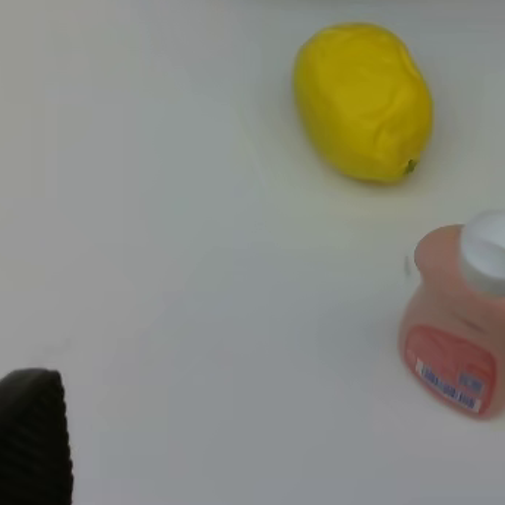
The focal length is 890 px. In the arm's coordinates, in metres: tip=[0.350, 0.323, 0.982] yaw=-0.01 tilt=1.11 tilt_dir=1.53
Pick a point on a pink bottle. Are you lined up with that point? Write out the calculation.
Pink bottle: at (474, 315)
Spot straight below the gripper: below the picture
Error right in the picture ≈ 0.060 m
Error up in the picture ≈ 0.120 m
Picture right, in the arm's axes = (cos(yaw), sin(yaw)) = (cos(-0.01), sin(-0.01)) = (1.000, -0.010)
Picture up, in the arm's axes = (-sin(yaw), cos(yaw)) = (0.010, 1.000)
Move = error right · picture right + error up · picture up = 0.060 · (1.000, -0.010) + 0.120 · (0.010, 1.000) = (0.061, 0.119) m
Goal = tip + move = (0.350, 0.323) + (0.061, 0.119) = (0.411, 0.442) m
Distance to move = √(0.061² + 0.119²) = 0.134 m
Lined up (within 0.02 m)? 0.134 ≥ 0.02, so no
